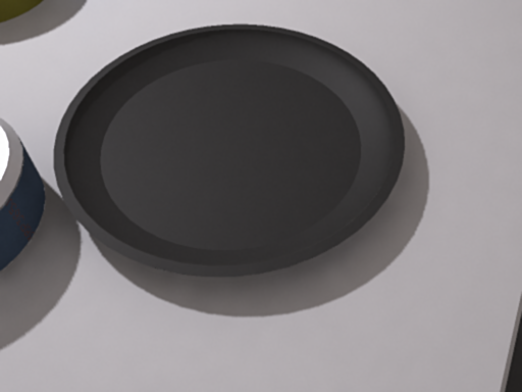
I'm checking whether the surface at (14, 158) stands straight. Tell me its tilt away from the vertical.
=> 45 deg
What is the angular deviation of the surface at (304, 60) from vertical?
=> 59 deg
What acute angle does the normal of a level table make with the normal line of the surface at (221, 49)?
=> 31 deg
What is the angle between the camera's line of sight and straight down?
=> 38 deg
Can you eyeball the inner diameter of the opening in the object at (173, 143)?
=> 6 in
